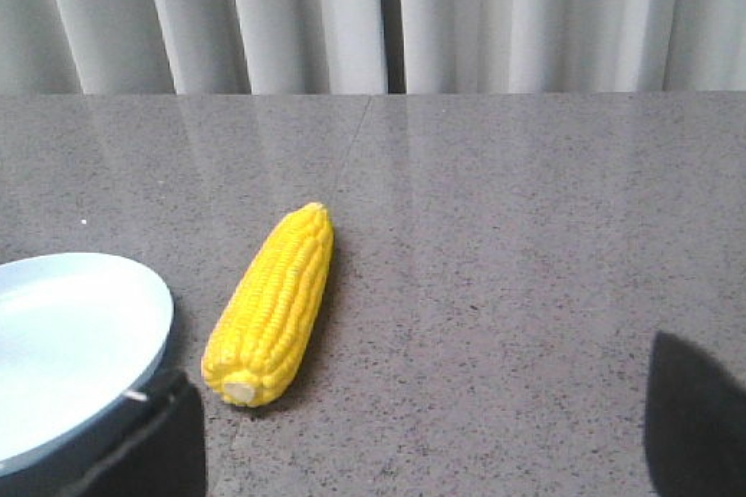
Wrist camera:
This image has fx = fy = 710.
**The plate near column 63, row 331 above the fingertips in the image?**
yes

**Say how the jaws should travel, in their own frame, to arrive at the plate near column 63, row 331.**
left 22.7 cm; down 15.1 cm; forward 29.8 cm

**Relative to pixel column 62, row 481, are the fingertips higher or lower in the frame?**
higher

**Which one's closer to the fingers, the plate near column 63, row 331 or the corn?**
the corn

